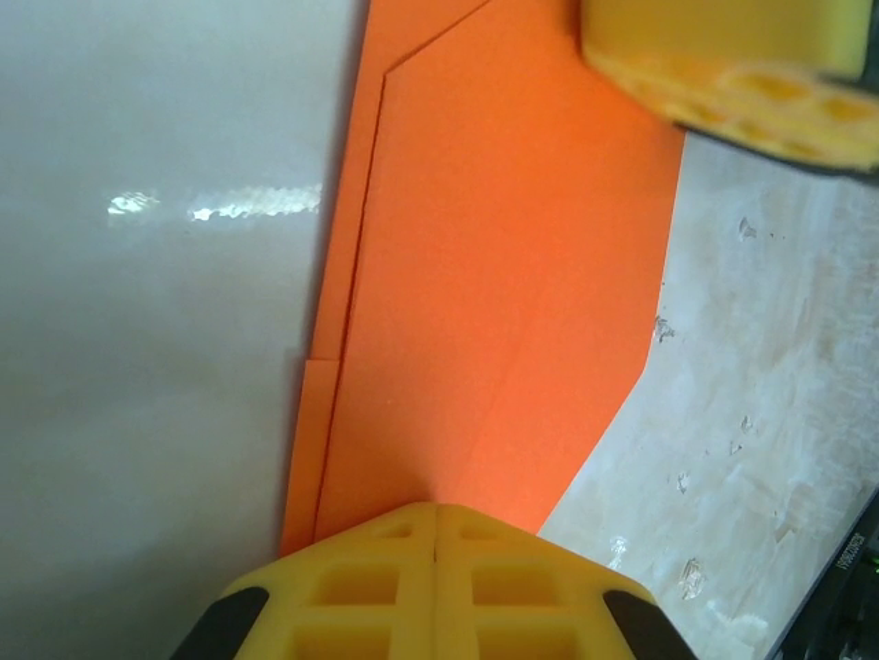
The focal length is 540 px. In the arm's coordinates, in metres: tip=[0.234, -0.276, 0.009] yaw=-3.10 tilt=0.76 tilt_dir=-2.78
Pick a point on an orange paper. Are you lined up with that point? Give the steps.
Orange paper: at (481, 275)
Spot straight below the gripper: (430, 528)
Gap right in the picture ≈ 0.011 m
Gap up in the picture ≈ 0.044 m
Picture right, in the arm's axes = (cos(yaw), sin(yaw)) = (cos(-3.10), sin(-3.10)) = (-0.999, -0.042)
Picture up, in the arm's axes = (-sin(yaw), cos(yaw)) = (0.042, -0.999)
Move = gap right × picture right + gap up × picture up = 0.011 × (-0.999, -0.042) + 0.044 × (0.042, -0.999) = (-0.009, -0.044) m
Target = tip + move = (0.234, -0.276) + (-0.009, -0.044) = (0.225, -0.320) m
Length of the move = √((-0.009)² + (-0.044)²) = 0.045 m
Lined up (within 0.02 m)? 0.045 ≥ 0.02, so no
